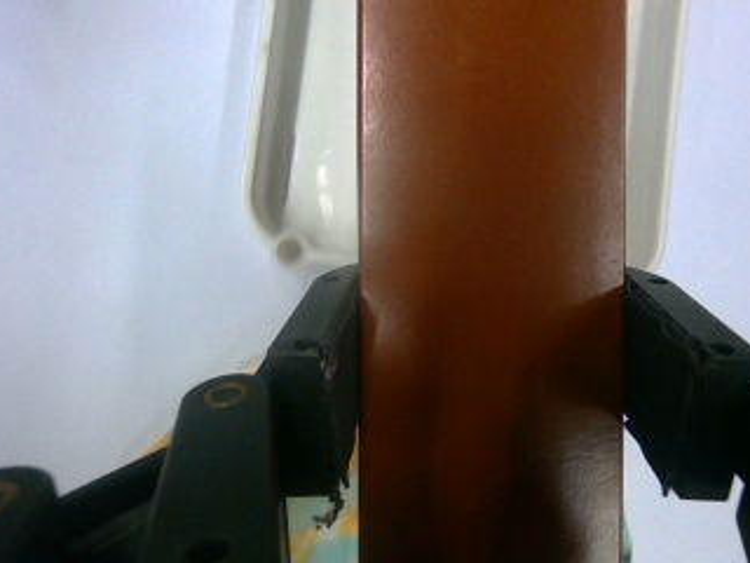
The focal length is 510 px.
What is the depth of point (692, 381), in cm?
7.0
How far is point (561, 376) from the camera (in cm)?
8.7
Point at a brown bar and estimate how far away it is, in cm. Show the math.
Pixel: (491, 144)
Edges: (362, 281), (619, 281)
Span in the image = 619 - 362 = 257 px
Actual span ≈ 4.4 cm
Depth = focal length · actual span / span in the image = 510 · 4.4 / 257 = 8.7 cm
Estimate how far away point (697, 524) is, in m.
0.331
